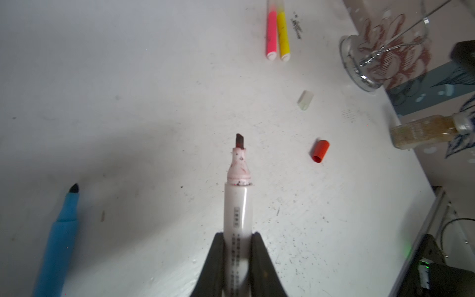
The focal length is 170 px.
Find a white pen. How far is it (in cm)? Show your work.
Location: (238, 203)
Opposite edges: (224, 215), (252, 215)
Size in the image = 252 - 224 = 28 px
Real size ~ 1.4 cm
Depth = focal length * real size / size in the image = 170 * 1.4 / 28 = 8.5 cm
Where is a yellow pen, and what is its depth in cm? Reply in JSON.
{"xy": [281, 12], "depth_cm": 32.7}
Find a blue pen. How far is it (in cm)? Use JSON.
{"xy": [58, 252], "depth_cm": 11.9}
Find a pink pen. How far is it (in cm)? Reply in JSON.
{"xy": [271, 52], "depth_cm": 28.0}
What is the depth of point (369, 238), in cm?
29.0
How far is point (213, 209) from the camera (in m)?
0.186
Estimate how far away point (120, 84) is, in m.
0.176
